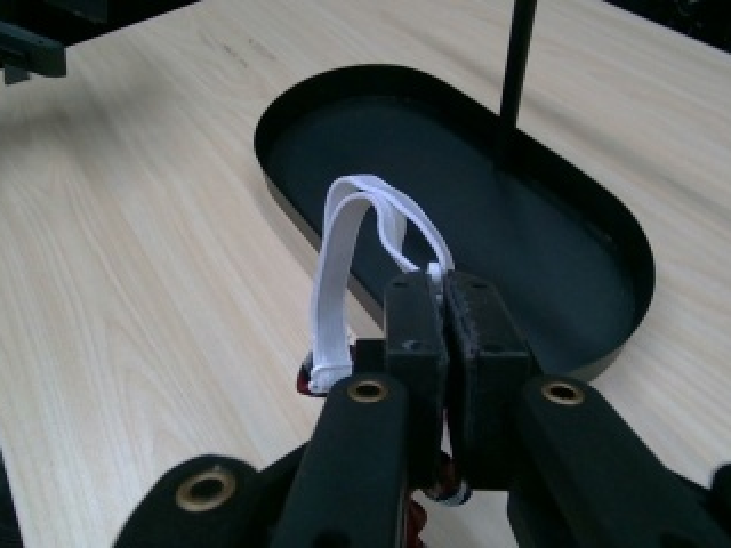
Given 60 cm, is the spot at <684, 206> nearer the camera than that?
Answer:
Yes.
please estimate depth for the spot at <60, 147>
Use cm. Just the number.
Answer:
41.1
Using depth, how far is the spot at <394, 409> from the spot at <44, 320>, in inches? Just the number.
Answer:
12.2
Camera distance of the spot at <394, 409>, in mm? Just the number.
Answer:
66
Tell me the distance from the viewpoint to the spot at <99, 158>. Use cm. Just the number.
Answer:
39.8
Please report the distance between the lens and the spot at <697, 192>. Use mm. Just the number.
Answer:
321
